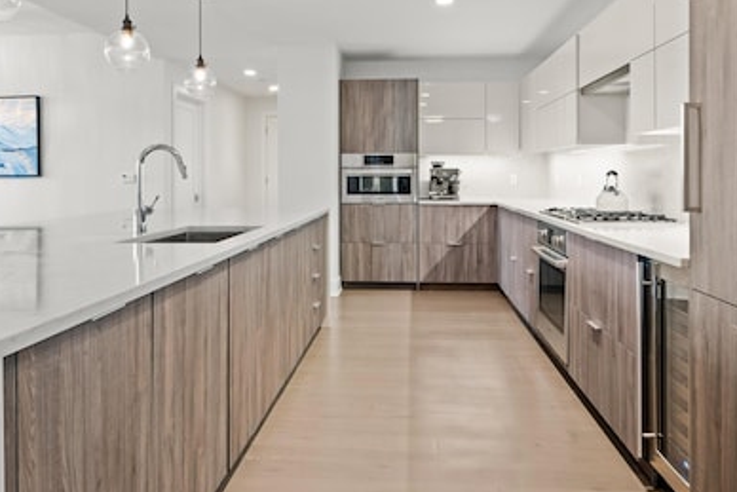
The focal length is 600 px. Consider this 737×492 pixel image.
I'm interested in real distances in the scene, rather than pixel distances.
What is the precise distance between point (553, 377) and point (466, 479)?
4.22 ft

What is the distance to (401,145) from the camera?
5948 millimetres

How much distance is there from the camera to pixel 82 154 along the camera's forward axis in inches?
246

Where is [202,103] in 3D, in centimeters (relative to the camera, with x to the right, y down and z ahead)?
(-217, -188, 782)

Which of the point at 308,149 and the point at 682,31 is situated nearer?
the point at 682,31

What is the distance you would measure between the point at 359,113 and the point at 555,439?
4.07m

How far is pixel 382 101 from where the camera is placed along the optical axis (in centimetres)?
593

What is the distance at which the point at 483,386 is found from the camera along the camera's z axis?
3221 millimetres

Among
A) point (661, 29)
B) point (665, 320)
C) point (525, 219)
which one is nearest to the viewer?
point (665, 320)

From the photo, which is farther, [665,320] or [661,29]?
[661,29]

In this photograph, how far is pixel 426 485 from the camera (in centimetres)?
223

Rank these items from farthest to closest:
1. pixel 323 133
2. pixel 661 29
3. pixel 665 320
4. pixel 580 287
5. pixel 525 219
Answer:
pixel 323 133, pixel 525 219, pixel 580 287, pixel 661 29, pixel 665 320

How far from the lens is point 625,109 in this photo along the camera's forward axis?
12.4 feet

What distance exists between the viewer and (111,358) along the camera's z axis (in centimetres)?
128

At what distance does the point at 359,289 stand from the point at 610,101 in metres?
3.03

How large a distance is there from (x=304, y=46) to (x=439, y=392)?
362 cm

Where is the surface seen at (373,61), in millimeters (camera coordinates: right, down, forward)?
(54, -1972, 6277)

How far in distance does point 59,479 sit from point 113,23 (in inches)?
188

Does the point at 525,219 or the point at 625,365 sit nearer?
the point at 625,365

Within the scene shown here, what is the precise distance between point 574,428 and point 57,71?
5929 mm

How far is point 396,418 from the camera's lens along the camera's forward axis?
2.81m

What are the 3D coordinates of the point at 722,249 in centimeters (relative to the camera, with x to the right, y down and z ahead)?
(90, 1, 151)

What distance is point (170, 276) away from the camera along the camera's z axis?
1515 mm
